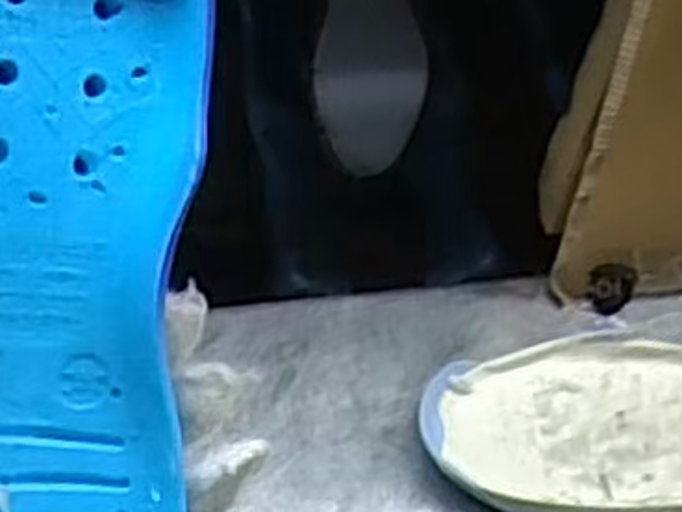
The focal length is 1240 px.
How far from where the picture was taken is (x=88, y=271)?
31.3 cm

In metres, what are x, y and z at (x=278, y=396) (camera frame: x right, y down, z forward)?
(-0.032, 0.071, 0.620)

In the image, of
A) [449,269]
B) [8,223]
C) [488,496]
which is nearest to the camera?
[8,223]

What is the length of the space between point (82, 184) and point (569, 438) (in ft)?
1.174

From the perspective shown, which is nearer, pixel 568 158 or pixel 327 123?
pixel 568 158

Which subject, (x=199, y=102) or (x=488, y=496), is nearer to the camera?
(x=199, y=102)

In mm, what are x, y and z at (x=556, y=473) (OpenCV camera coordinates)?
(102, 104, 592)

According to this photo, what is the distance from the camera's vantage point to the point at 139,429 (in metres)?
0.325

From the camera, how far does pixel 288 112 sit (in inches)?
30.72

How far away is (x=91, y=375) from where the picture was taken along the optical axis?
319mm

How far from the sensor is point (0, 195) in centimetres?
29.9

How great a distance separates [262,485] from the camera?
0.591 meters

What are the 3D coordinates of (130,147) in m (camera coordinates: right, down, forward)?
(-0.054, -0.027, 0.313)

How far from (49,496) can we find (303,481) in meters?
0.287

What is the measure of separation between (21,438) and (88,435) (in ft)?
0.059

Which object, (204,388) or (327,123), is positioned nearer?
(204,388)

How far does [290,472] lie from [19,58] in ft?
1.112

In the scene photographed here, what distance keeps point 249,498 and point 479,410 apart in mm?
120

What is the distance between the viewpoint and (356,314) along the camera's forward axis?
0.661m

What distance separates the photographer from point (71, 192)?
1.011ft

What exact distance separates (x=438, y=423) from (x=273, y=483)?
8.4 cm

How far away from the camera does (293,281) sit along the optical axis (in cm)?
72.2

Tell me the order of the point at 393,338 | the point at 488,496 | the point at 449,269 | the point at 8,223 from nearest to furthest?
the point at 8,223 < the point at 488,496 < the point at 393,338 < the point at 449,269
